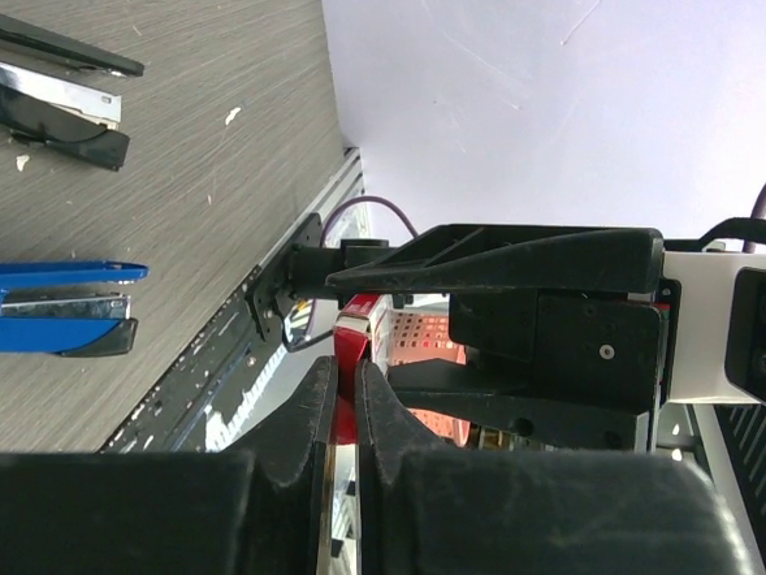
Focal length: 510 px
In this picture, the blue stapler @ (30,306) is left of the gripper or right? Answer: Left
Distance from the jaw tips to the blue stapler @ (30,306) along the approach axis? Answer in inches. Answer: 3.7 inches
